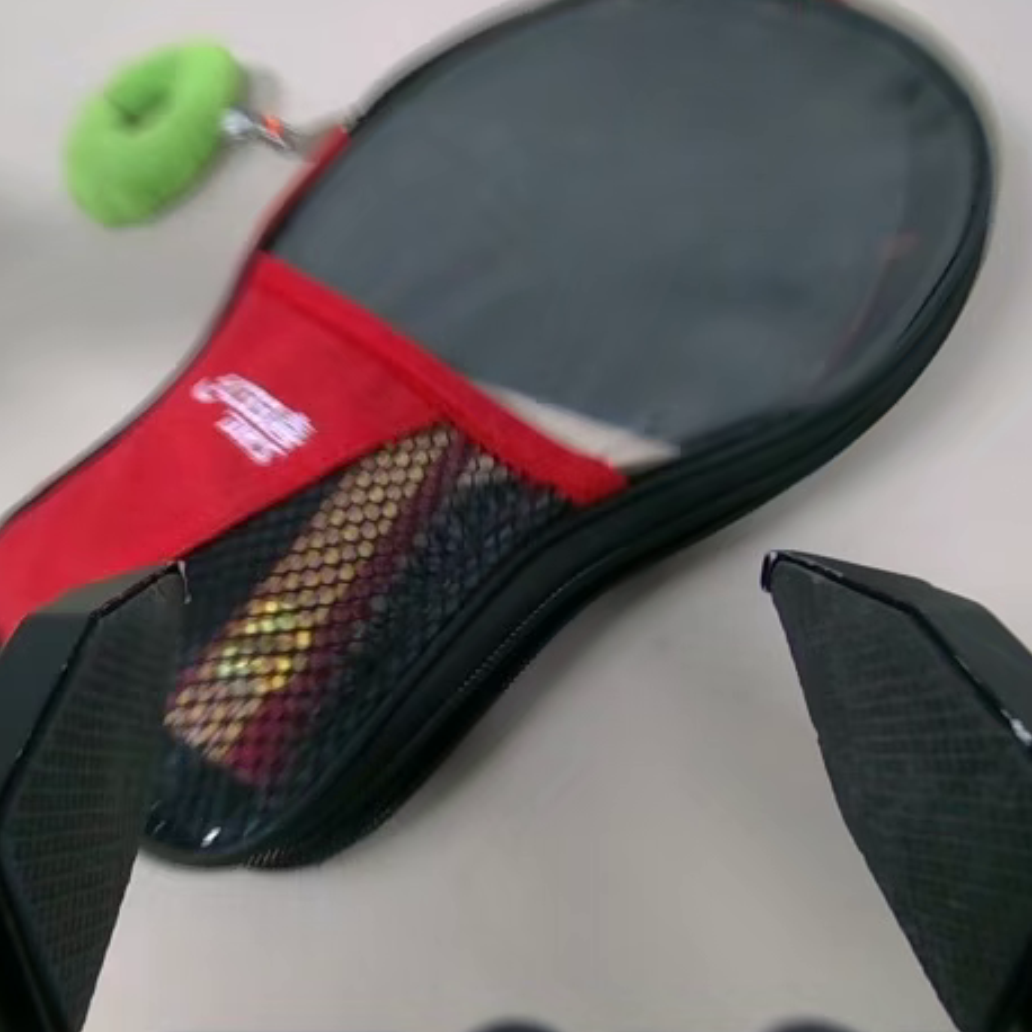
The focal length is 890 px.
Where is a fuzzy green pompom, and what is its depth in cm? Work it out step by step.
Pixel: (145, 138)
Edge pixels: (78, 205), (228, 55)
Size in the image = √((228 − 78)² + (205 − 55)²) = 212 px
True size ≈ 7.4 cm
Distance from the camera = focal length × true size / size in the image = 890 × 7.4 / 212 = 31.1 cm
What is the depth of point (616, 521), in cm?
18.3
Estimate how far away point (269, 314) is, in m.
0.229
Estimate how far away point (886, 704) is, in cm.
8.2
